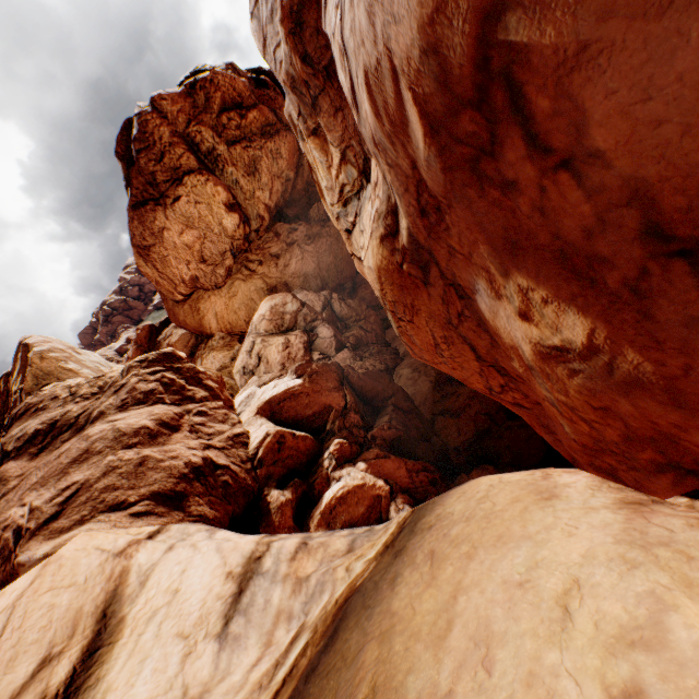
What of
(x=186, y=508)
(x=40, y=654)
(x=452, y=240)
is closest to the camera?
(x=40, y=654)

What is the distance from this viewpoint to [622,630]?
140cm

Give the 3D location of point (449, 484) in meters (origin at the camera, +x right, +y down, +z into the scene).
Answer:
(5.32, 7.18, 18.59)

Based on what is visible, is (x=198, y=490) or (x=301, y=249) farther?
(x=301, y=249)

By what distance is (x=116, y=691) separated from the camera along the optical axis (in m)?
2.85

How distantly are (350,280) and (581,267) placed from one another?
1617 inches

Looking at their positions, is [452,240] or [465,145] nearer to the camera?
[465,145]

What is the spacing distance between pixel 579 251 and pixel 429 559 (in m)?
4.26

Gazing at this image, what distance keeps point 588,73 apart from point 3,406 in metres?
47.5

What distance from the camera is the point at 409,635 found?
1894 mm

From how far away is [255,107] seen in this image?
29453 mm

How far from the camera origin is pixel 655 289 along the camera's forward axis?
3977 millimetres

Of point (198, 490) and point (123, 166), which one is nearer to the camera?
point (198, 490)

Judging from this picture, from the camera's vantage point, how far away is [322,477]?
17.5 metres

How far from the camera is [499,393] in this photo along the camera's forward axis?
9.91 m

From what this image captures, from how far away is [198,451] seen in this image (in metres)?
16.4

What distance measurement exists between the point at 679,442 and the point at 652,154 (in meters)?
4.12

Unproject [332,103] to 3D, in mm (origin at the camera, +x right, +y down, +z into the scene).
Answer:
(-532, -7741, 10984)

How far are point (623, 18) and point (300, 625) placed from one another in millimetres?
5180

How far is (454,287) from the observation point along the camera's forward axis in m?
8.72

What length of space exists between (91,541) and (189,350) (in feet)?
139

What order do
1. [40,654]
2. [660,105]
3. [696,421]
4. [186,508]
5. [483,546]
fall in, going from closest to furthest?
[483,546] → [660,105] → [40,654] → [696,421] → [186,508]

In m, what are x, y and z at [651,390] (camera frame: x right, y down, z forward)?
(4.04, 0.55, 4.67)
